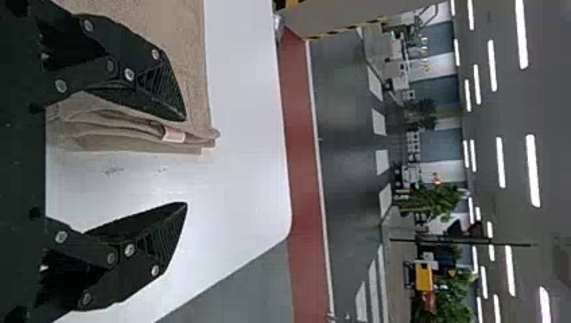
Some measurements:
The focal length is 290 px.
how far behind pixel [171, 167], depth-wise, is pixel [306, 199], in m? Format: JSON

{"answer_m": 2.64}

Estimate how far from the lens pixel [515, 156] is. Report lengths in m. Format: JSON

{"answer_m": 6.06}

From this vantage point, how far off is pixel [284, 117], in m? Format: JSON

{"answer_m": 2.64}

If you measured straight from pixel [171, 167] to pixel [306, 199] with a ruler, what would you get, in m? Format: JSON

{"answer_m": 2.68}

